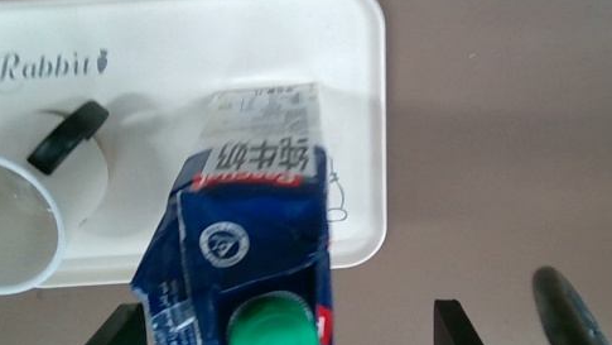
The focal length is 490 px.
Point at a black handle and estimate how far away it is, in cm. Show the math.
Location: (87, 119)
Endpoints: (37, 168), (100, 106)
Apparent size = sqrt((100 - 37)^2 + (168 - 106)^2) = 88 px
True size: about 5.4 cm
Depth = focal length * true size / apparent size = 490 * 5.4 / 88 = 30.1 cm
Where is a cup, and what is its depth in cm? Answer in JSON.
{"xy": [0, 199], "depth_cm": 34.3}
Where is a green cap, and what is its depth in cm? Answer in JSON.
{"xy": [273, 338], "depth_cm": 16.3}
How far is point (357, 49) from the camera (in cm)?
33.5
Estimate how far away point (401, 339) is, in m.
0.43
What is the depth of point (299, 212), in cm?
17.9
